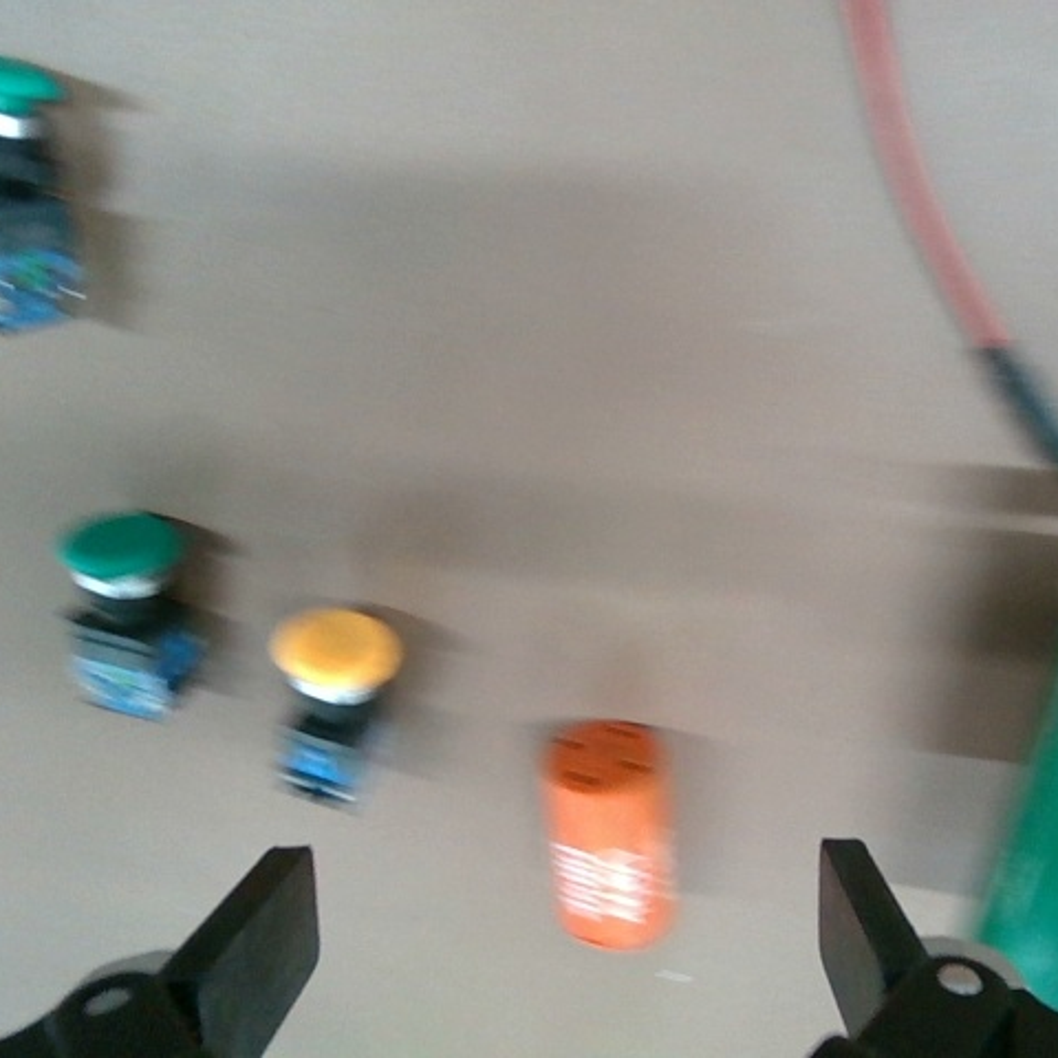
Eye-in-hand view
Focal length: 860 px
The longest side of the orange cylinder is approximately 9 cm.
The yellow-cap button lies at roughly 31 cm from the camera.
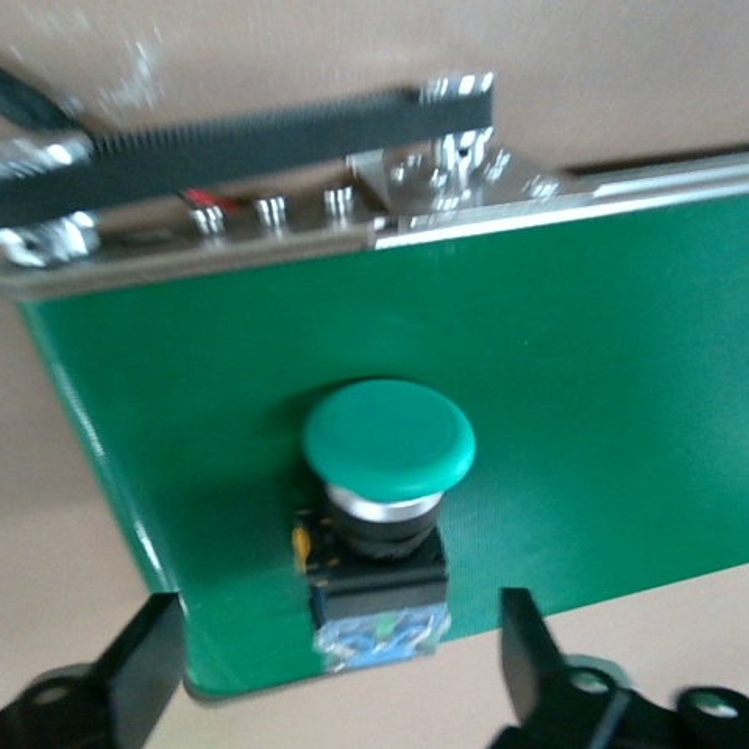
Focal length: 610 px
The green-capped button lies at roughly 14 cm from the camera.
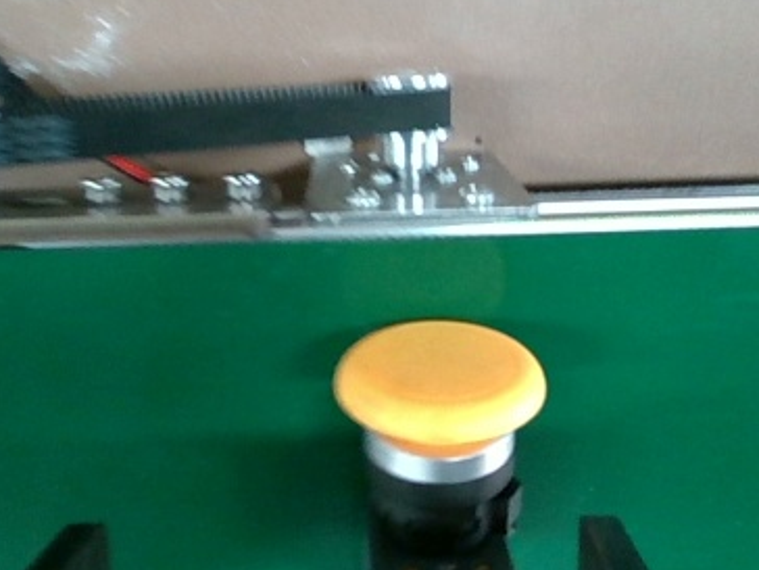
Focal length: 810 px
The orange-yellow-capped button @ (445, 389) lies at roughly 16 cm from the camera.
